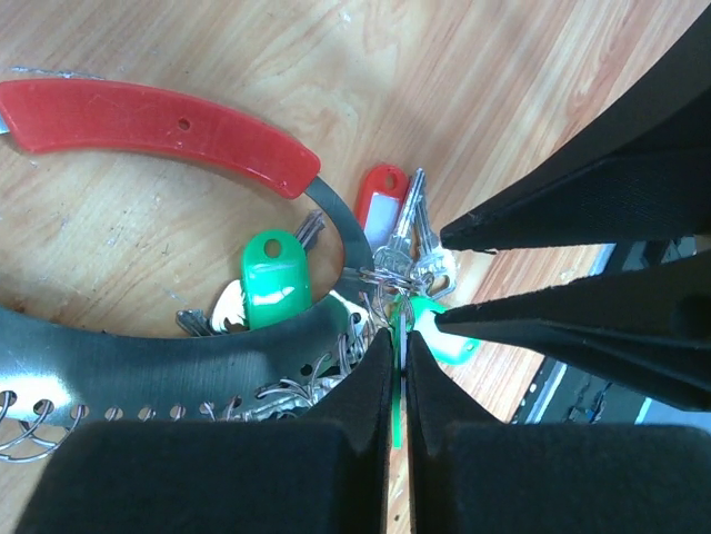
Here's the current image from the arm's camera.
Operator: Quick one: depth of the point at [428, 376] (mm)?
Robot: 99mm.
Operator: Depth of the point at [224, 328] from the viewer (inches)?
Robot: 6in.
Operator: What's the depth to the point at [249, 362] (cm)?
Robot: 16cm.
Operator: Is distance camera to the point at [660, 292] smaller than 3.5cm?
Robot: Nope.
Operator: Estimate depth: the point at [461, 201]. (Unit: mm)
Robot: 206mm.
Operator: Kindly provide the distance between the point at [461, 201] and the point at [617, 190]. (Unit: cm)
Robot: 9cm.
